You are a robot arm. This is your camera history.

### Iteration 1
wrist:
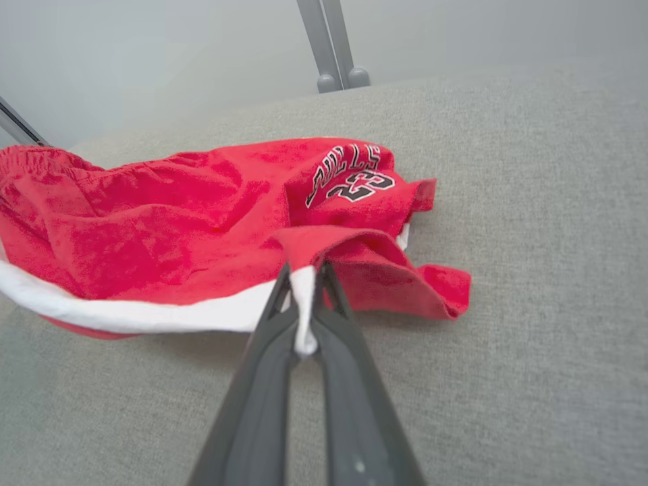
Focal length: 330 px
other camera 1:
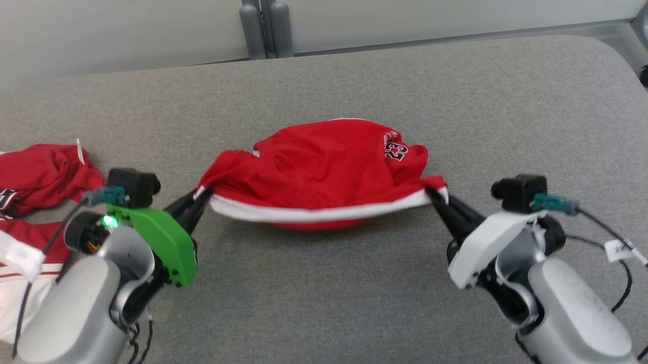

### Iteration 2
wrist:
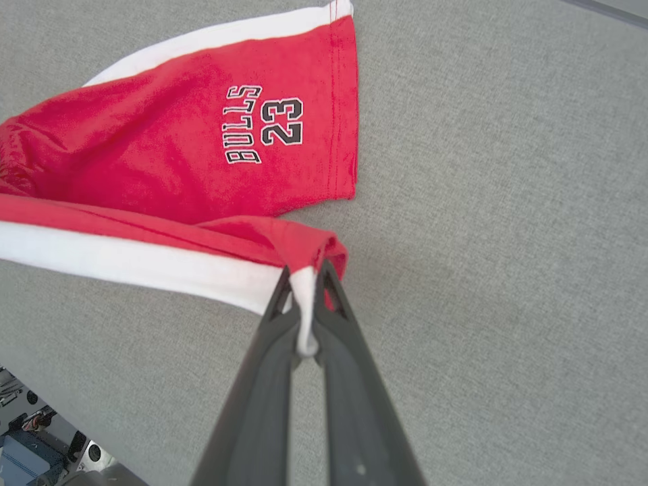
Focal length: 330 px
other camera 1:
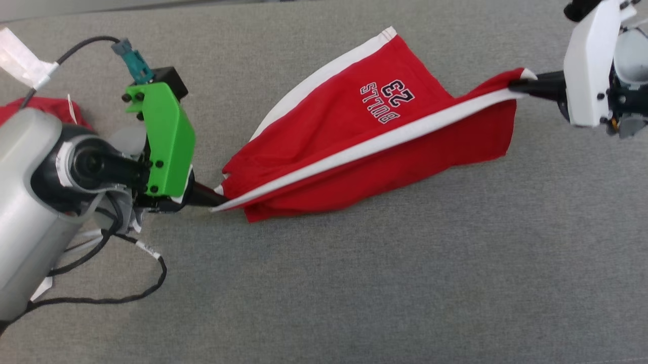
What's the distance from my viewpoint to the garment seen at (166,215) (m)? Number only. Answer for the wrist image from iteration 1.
0.219

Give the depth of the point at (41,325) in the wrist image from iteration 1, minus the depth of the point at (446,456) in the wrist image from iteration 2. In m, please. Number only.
0.046

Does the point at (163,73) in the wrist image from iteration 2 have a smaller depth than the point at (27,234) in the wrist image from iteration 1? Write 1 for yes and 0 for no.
0

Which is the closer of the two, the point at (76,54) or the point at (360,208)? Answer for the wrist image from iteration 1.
point at (360,208)

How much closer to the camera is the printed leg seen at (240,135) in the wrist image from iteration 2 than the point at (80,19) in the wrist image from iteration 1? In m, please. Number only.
0.437

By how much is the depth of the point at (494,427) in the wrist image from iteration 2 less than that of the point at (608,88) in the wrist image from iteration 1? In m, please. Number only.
0.037

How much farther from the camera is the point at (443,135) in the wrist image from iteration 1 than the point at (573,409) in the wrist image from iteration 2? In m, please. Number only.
0.050

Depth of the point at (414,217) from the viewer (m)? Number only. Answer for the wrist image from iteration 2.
0.241

